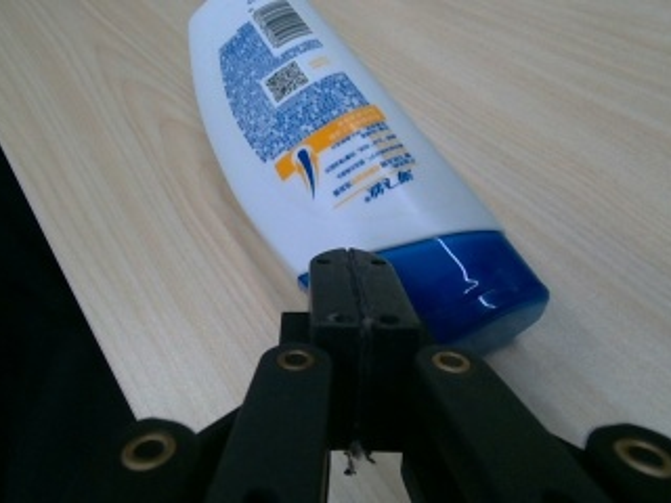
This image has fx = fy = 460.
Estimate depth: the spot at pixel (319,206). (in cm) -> I'd estimate 12.9cm.
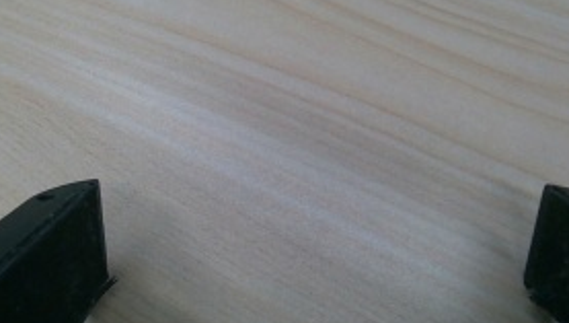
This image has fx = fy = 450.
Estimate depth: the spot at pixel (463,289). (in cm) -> I'd estimate 9.7cm.
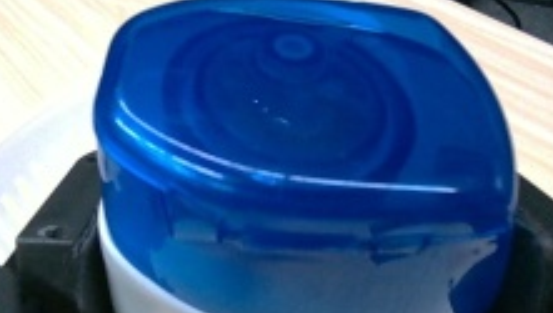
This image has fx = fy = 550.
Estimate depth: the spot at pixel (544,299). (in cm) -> I'd estimate 7.3cm.
